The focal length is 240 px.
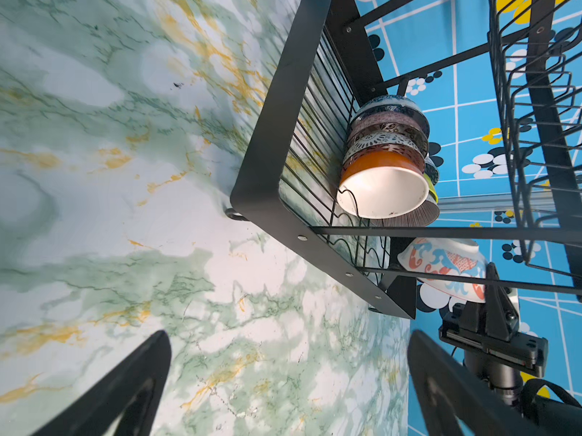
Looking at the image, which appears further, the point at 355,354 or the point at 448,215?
the point at 448,215

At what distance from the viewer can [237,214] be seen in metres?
0.22

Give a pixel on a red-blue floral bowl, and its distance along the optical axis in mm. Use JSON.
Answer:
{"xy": [441, 263], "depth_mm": 323}

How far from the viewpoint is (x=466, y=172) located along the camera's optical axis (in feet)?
2.20

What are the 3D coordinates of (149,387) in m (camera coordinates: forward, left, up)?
(0.086, 0.049, -0.055)

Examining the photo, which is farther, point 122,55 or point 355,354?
point 355,354

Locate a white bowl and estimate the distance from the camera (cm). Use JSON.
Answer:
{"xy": [383, 192], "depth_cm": 37.7}

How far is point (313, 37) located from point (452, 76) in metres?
0.36

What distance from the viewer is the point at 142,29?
0.16m

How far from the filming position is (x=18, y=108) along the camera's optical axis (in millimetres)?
113

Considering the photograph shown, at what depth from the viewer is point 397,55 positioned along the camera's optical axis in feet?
1.40

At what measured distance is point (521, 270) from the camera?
0.68 meters

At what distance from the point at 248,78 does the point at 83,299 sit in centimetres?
21.6

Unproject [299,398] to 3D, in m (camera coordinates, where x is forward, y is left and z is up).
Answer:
(0.291, -0.009, -0.193)

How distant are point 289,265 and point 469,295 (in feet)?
0.74

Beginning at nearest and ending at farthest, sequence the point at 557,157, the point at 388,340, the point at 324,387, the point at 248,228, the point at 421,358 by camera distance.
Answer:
1. the point at 421,358
2. the point at 248,228
3. the point at 557,157
4. the point at 324,387
5. the point at 388,340

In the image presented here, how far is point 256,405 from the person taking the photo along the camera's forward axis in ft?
0.77

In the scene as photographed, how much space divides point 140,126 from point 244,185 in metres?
0.08

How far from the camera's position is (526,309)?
647 mm
